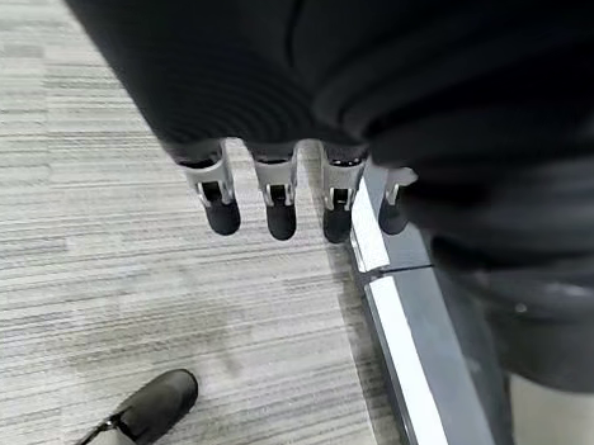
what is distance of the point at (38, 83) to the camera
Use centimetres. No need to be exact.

73 cm

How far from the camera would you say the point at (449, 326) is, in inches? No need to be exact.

20 in

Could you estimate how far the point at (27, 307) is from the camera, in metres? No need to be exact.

0.58 m

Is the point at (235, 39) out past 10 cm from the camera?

no

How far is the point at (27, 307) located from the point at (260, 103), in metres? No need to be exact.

0.64 m

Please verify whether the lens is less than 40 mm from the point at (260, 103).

no

